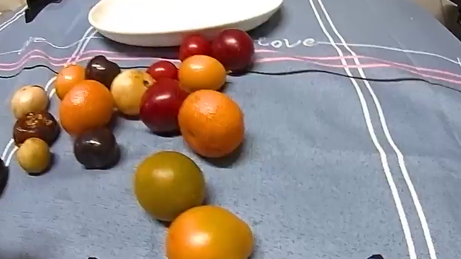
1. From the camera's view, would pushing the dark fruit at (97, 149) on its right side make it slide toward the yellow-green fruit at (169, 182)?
No
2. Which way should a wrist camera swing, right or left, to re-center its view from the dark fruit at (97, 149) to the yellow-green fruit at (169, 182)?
Right
